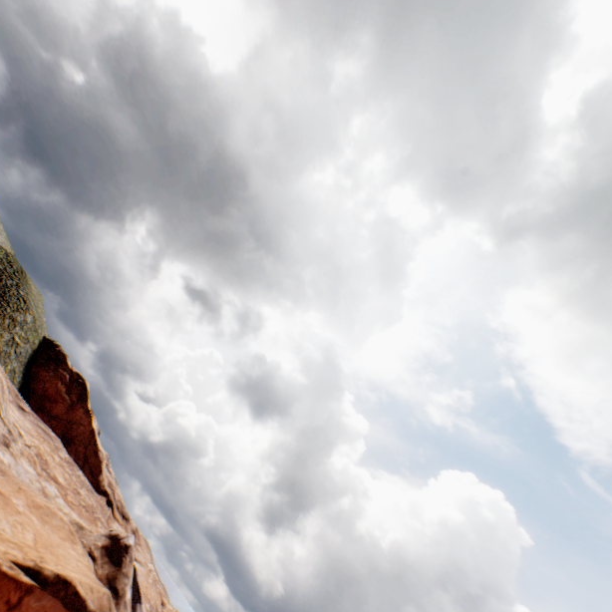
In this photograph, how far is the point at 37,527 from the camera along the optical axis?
11.0 meters

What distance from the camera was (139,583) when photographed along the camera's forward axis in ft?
94.8

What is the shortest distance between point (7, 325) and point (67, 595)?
4562cm

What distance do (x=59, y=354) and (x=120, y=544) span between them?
37.6 m

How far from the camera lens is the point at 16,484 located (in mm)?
12793

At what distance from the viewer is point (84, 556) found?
12.7 metres

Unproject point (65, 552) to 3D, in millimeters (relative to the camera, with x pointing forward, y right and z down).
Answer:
(11263, -8559, 8817)

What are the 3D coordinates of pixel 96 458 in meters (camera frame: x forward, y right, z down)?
(47.89, -31.58, 23.05)

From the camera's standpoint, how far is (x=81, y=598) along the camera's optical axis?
9.43m

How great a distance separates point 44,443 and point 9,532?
27.8 meters

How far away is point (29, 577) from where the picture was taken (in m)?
8.52

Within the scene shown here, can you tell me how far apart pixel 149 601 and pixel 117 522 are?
25.1 m

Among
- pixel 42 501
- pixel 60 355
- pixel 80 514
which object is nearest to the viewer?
pixel 42 501

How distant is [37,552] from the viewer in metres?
9.53

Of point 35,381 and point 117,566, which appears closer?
point 117,566

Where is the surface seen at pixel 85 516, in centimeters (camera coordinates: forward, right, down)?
(2793, -1943, 1867)

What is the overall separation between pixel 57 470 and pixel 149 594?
14506 millimetres

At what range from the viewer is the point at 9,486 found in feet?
39.3

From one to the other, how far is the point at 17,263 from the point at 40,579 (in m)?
57.1

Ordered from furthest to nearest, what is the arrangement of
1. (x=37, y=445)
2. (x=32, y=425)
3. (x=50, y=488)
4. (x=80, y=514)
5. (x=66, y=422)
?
(x=66, y=422)
(x=32, y=425)
(x=37, y=445)
(x=80, y=514)
(x=50, y=488)

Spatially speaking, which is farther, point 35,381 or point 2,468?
point 35,381

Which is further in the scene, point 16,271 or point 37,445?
point 16,271

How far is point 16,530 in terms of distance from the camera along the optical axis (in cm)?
1006
